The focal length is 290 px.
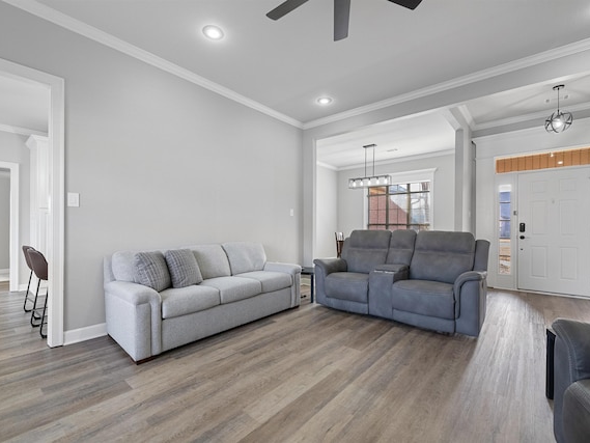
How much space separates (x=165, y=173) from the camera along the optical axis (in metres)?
3.36

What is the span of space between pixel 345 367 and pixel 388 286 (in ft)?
4.18

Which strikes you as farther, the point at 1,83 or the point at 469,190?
the point at 469,190

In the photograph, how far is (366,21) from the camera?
265 centimetres

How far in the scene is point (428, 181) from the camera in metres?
7.62

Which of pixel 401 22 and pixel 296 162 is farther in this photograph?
pixel 296 162

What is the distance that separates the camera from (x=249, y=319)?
320cm

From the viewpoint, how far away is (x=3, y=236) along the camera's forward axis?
22.2ft

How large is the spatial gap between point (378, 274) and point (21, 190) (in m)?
6.04

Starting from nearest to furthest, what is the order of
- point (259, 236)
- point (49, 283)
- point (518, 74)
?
point (49, 283) < point (518, 74) < point (259, 236)

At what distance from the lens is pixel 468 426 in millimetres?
1606

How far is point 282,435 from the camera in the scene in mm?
1532

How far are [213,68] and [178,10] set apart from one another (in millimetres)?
948

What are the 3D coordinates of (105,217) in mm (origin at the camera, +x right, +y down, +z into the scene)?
(-1875, -40, 2889)

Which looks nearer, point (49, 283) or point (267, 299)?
point (49, 283)

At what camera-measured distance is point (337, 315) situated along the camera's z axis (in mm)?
3561

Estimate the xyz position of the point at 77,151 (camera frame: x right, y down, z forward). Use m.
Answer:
(-2.03, -0.65, 2.72)

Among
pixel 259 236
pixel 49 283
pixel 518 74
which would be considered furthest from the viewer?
pixel 259 236

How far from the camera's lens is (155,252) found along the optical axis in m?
2.88

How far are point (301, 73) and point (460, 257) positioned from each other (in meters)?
2.88

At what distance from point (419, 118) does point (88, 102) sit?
4683mm

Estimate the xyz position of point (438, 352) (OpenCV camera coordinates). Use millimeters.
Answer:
(1251, 1143, 2563)

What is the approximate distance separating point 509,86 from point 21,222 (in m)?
7.56
